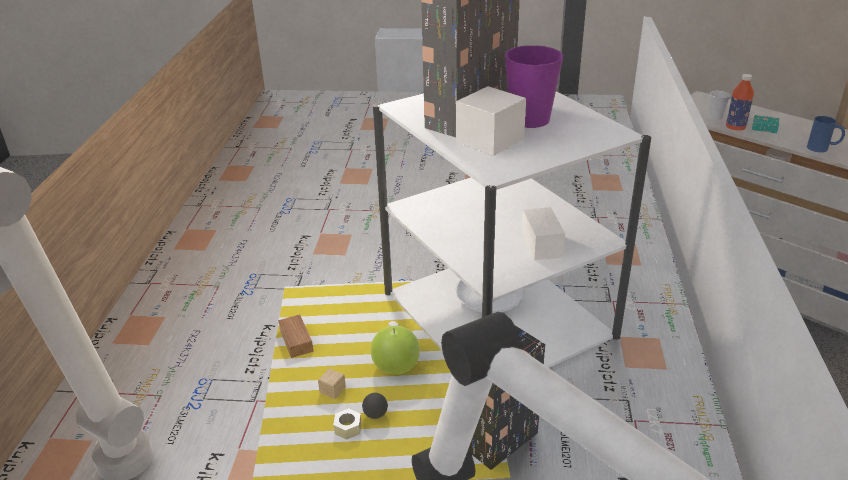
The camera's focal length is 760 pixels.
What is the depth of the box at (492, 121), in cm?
109.5
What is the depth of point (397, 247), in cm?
157.8
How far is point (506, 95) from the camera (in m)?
1.093
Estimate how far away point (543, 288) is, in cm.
143.7
